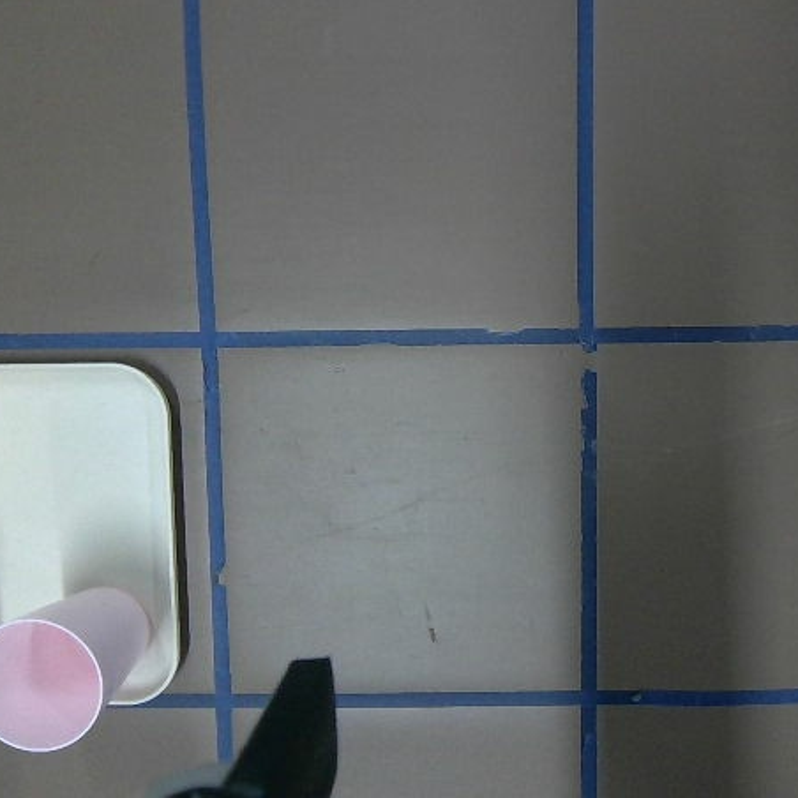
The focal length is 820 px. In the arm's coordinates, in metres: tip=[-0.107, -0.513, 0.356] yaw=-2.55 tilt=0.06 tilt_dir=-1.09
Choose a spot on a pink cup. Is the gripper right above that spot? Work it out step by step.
Pink cup: at (46, 670)
Where the gripper would land: (537, 437)
Gap right in the image ≈ -0.290 m
Gap up in the image ≈ -0.123 m
Image right, in the arm's axes = (cos(yaw), sin(yaw)) = (cos(-2.55), sin(-2.55)) = (-0.830, -0.558)
Image up, in the arm's axes = (-sin(yaw), cos(yaw)) = (0.558, -0.830)
Move = gap right × image right + gap up × image up = -0.290 × (-0.830, -0.558) + (-0.123) × (0.558, -0.830) = (0.172, 0.264) m
New position = tip + move = (-0.107, -0.513) + (0.172, 0.264) = (0.065, -0.249) m
Distance to move = √(0.172² + 0.264²) = 0.315 m
Lined up (within 0.02 m)? 0.315 ≥ 0.02, so no
